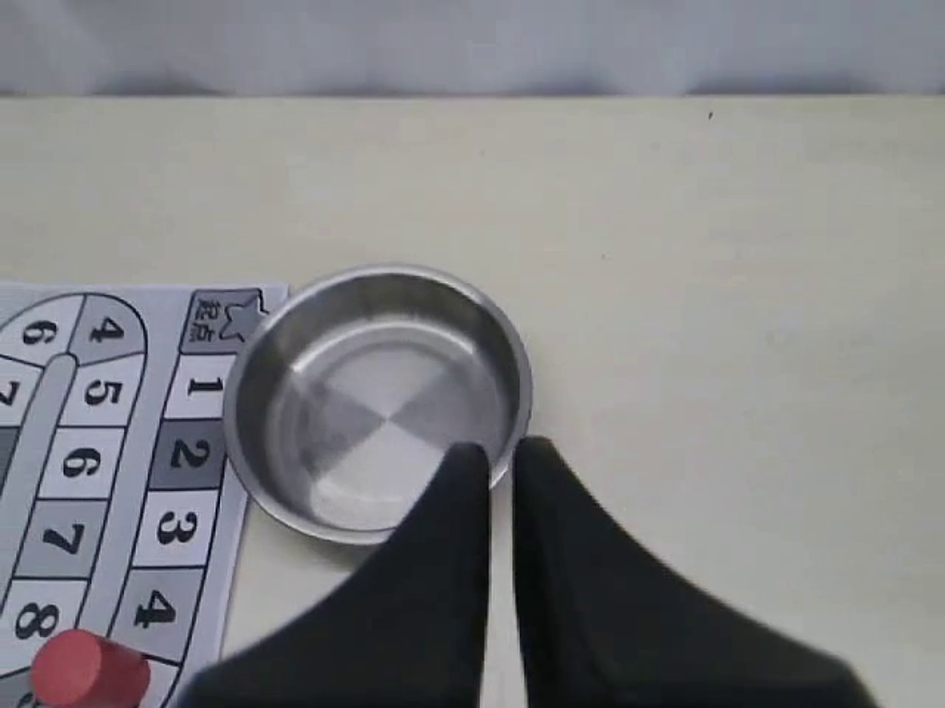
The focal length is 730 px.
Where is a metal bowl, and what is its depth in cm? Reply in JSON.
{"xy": [389, 365], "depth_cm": 47.7}
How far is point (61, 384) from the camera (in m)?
0.48
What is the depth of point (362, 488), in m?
0.43
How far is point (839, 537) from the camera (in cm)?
41.0
